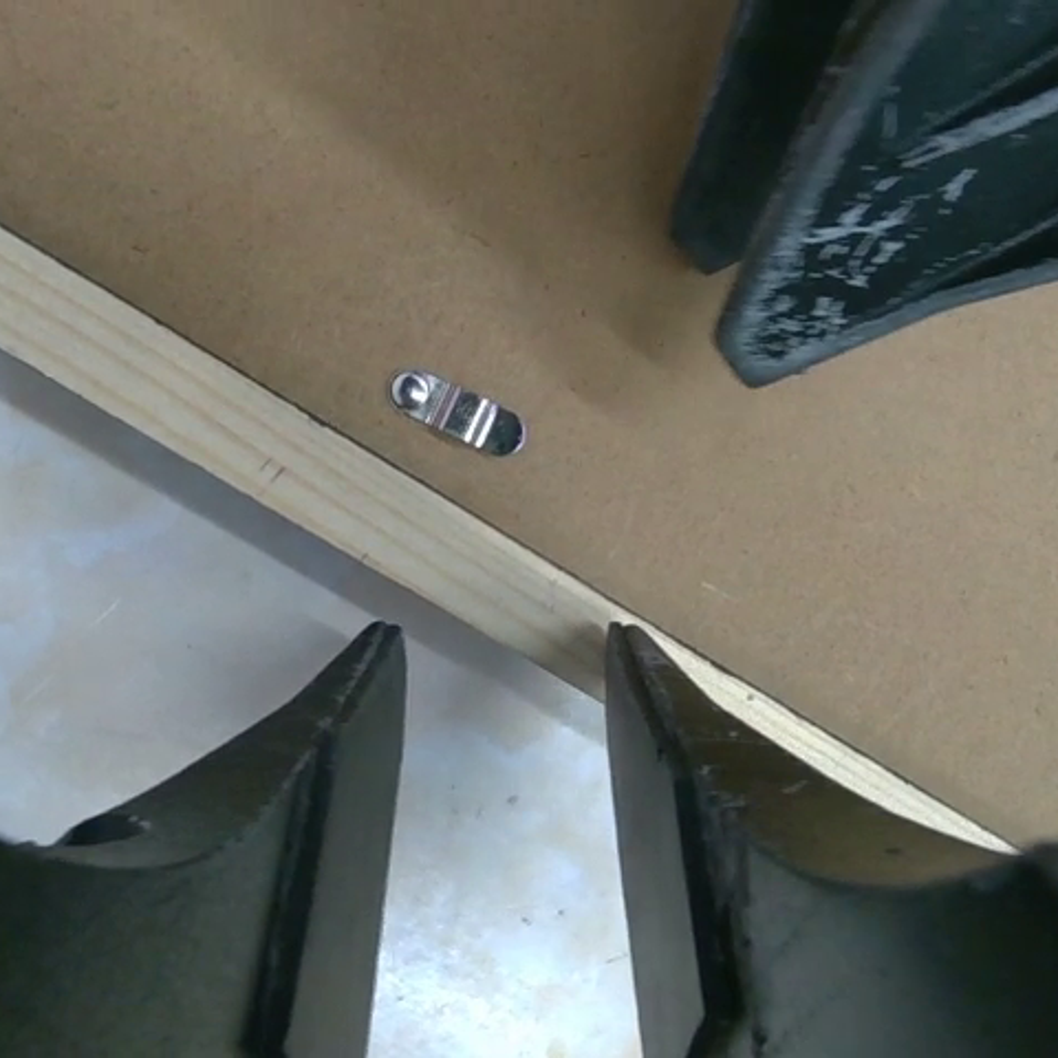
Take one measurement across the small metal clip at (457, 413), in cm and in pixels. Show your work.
Physical span ~ 2.3 cm
Edge pixels: (393, 385), (522, 442)
Span in pixels = sqrt((522 - 393)**2 + (442 - 385)**2) = 141 px
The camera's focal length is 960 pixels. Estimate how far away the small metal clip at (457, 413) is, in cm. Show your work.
Distance from the camera = focal length * physical span / span in pixels = 960 * 2.3 / 141 = 15.7 cm
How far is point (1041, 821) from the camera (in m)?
0.18
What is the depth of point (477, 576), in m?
0.15
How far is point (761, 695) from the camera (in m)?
0.16
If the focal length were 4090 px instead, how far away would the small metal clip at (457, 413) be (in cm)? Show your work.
Distance from the camera = focal length * physical span / span in pixels = 4090 * 2.3 / 141 = 66.7 cm
